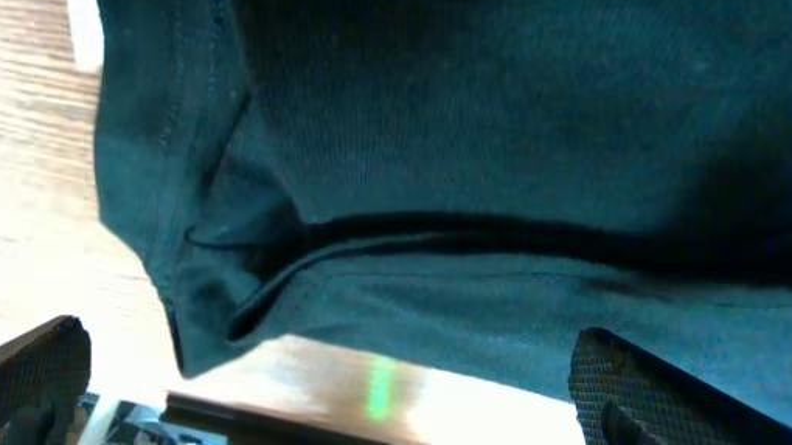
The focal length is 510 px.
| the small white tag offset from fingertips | Left 5.6 cm / up 5.2 cm / forward 4.5 cm |
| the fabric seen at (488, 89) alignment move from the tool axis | Right 3.1 cm / up 4.2 cm |
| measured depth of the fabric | 10.0 cm |
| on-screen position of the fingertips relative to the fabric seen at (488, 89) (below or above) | Below |
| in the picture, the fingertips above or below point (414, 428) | Above |
